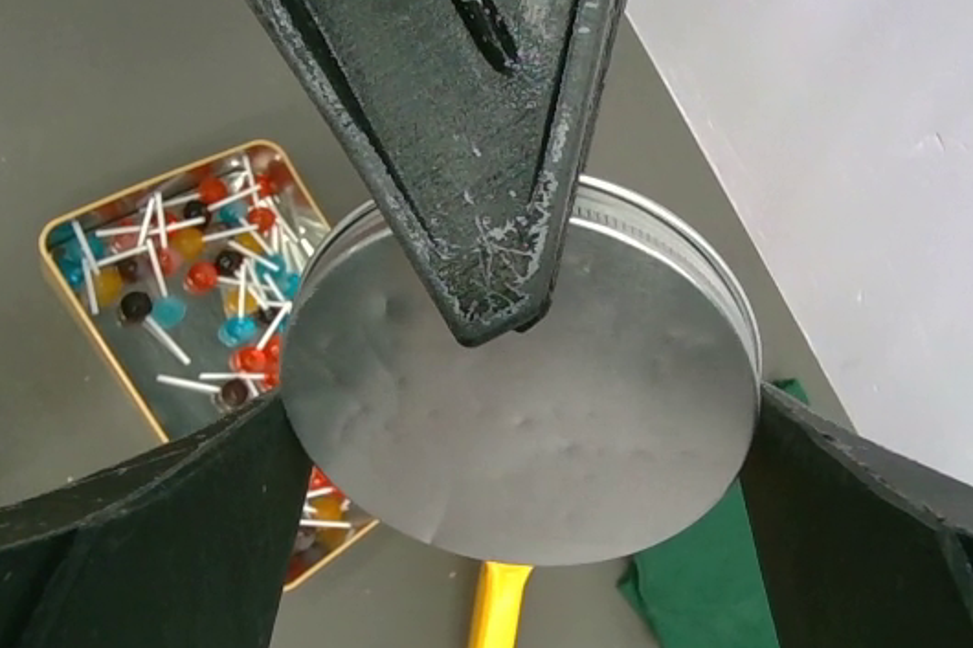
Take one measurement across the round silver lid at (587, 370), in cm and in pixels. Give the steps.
Real size ≈ 8.0 cm
Edges: (286, 410), (756, 349)
Size in the image = sqrt((756 - 286)^2 + (410 - 349)^2) = 474 px
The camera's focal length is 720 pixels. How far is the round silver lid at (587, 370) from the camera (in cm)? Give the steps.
Distance = focal length * real size / size in the image = 720 * 8.0 / 474 = 12.2 cm
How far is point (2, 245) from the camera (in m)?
0.324
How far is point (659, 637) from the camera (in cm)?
47.4
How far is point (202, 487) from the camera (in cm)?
9.5
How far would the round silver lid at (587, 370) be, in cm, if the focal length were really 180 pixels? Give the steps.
Distance = focal length * real size / size in the image = 180 * 8.0 / 474 = 3.0 cm
